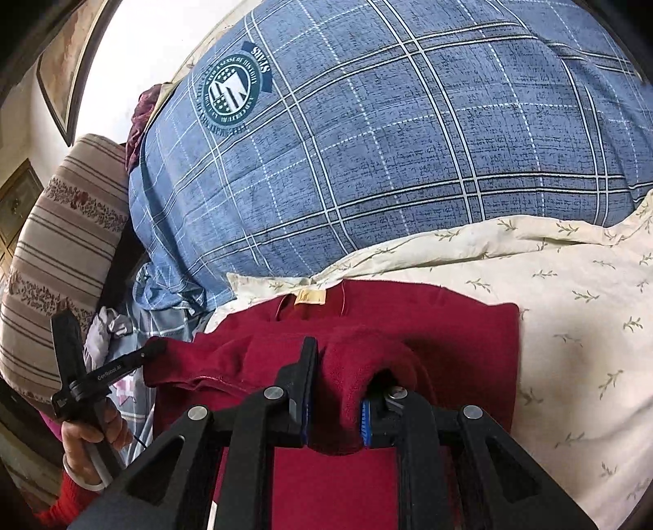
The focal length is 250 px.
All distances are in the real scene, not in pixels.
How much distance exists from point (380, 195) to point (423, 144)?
7.3 centimetres

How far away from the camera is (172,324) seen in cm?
48.9

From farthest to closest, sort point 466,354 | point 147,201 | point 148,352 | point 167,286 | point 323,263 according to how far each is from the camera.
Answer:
point 167,286 > point 147,201 > point 323,263 > point 148,352 > point 466,354

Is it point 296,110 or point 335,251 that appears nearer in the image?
point 296,110

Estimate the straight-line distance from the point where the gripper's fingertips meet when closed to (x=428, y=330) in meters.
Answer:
0.091

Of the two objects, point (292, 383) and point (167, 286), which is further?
point (167, 286)

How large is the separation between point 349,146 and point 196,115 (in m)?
0.276

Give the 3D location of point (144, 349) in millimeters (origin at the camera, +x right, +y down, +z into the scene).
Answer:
(-221, 84, 229)

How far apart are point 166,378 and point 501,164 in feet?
1.331

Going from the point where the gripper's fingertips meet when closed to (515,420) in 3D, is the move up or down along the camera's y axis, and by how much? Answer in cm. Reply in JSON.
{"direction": "down", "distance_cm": 5.4}

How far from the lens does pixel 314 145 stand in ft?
0.854

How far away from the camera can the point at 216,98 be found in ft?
0.901

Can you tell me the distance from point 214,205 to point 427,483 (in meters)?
0.431

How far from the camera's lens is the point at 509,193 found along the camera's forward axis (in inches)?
7.35

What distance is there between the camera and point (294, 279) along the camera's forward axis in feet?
1.232

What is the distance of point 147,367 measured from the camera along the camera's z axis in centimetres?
22.7

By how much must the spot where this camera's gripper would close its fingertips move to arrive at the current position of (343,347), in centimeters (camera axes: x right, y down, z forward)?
(0.4, -0.9, -3.0)

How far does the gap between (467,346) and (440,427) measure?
107 millimetres

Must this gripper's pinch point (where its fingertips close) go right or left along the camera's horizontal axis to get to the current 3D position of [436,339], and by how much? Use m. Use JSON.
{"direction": "right", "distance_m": 0.076}

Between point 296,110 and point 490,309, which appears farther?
point 296,110

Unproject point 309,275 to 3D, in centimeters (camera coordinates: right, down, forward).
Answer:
(-3.2, -0.4, 36.8)

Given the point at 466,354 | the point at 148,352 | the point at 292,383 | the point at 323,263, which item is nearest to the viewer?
the point at 292,383

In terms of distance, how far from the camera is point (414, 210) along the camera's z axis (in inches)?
9.62

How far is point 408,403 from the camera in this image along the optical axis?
7.3 cm

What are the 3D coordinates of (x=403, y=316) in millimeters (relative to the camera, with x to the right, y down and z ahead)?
(63, 33, 212)

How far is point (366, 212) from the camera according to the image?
0.270 meters

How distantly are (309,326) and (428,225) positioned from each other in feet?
0.546
